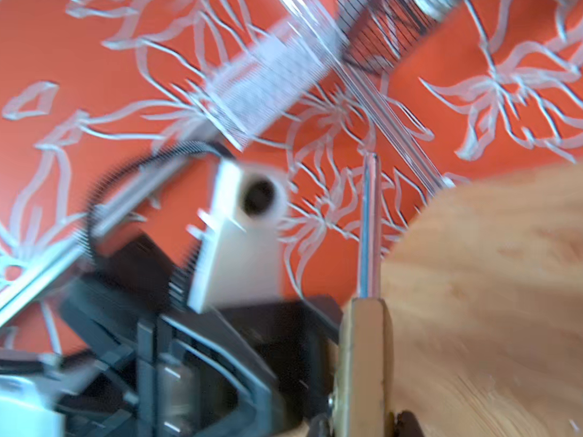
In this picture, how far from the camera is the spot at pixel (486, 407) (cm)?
30.1 cm
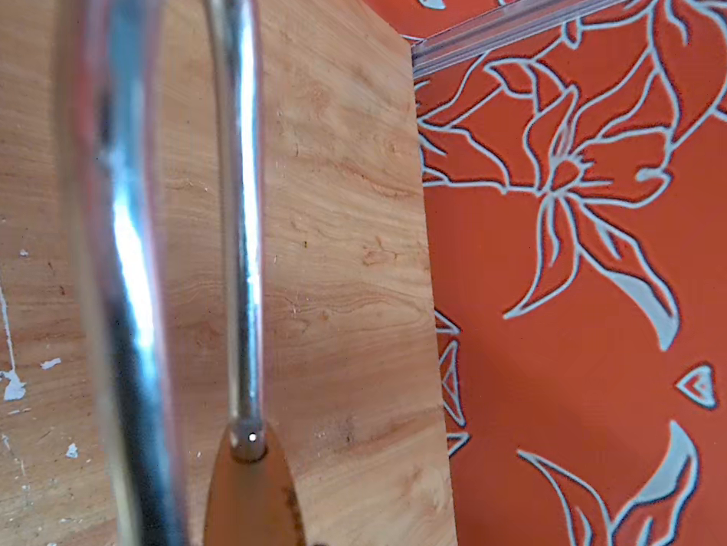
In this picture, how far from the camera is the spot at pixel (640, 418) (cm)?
67.0 cm
